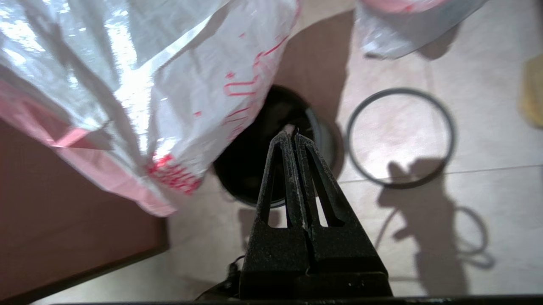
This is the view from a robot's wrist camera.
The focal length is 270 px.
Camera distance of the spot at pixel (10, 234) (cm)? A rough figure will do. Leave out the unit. 62
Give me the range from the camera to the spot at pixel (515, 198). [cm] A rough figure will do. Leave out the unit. 59
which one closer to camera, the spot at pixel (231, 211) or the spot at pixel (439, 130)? spot at pixel (439, 130)
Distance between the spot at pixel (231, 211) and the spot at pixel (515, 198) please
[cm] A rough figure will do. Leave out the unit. 74
